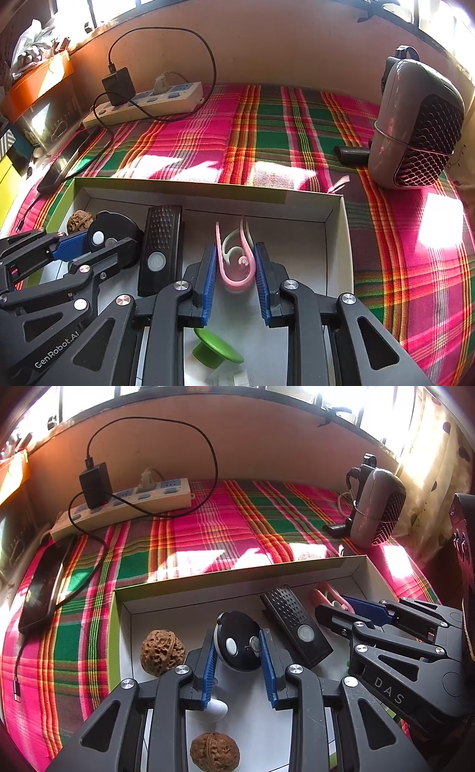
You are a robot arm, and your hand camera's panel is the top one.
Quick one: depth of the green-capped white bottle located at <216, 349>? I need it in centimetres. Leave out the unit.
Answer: 6.5
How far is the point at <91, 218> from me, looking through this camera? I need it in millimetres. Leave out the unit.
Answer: 135
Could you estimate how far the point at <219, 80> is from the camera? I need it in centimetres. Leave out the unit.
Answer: 33.6
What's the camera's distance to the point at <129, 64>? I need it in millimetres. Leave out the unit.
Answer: 310
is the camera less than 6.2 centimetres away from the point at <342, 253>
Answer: Nope.
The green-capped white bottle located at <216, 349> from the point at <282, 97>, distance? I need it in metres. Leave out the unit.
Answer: 0.334
